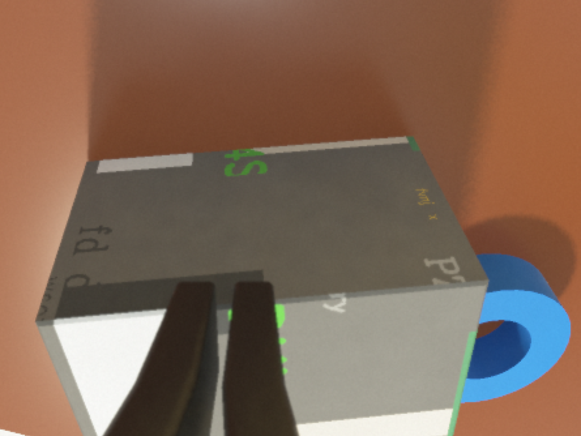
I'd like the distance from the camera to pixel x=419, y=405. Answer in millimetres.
155mm
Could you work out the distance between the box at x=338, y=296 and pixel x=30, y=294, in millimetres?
126mm
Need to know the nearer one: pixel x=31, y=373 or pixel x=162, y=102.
pixel x=162, y=102
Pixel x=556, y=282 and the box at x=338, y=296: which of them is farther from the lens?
pixel x=556, y=282
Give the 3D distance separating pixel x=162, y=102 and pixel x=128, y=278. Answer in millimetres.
57mm
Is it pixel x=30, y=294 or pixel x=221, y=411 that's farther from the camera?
pixel x=30, y=294
